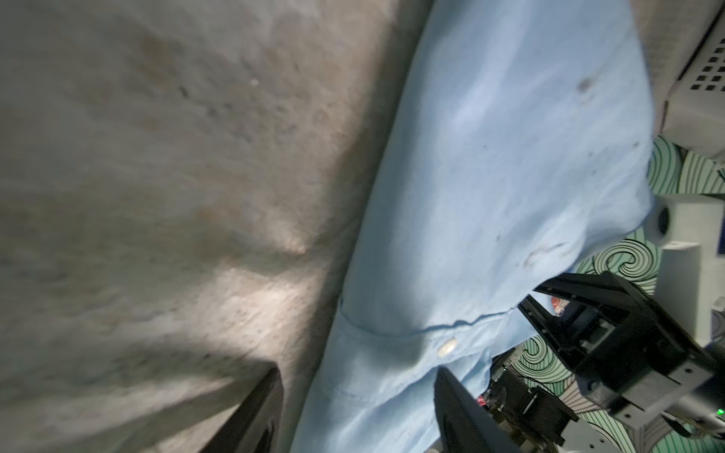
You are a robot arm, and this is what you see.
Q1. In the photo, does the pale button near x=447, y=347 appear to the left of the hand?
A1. no

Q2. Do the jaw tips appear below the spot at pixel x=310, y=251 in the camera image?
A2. Yes.

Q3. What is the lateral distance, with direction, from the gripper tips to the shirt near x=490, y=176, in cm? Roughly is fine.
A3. About 4cm to the right.

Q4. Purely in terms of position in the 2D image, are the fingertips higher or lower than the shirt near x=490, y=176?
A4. The fingertips are lower in the 2D image.

